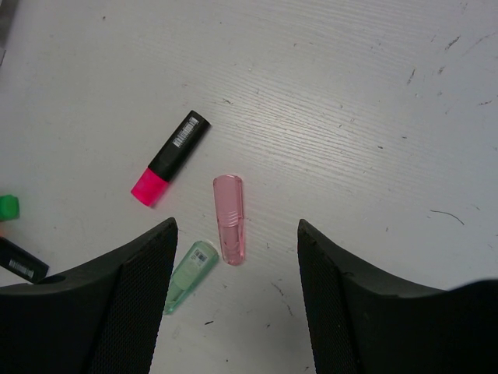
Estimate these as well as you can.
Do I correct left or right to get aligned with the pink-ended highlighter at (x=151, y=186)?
Left for the pink-ended highlighter at (x=151, y=186).
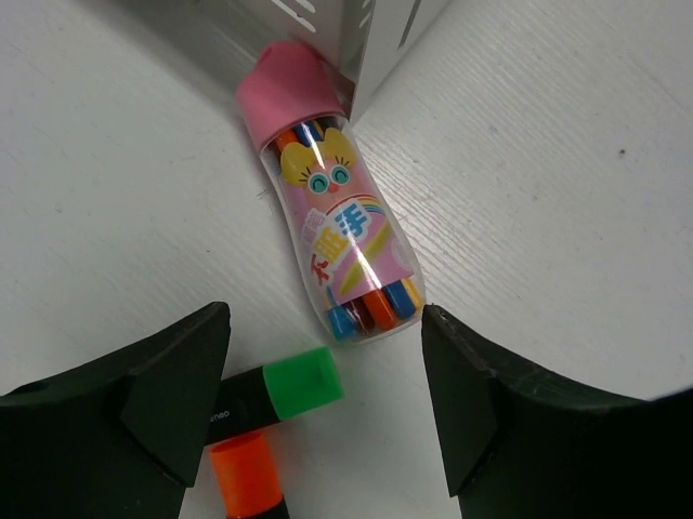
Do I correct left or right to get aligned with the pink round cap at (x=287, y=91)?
Left for the pink round cap at (x=287, y=91).
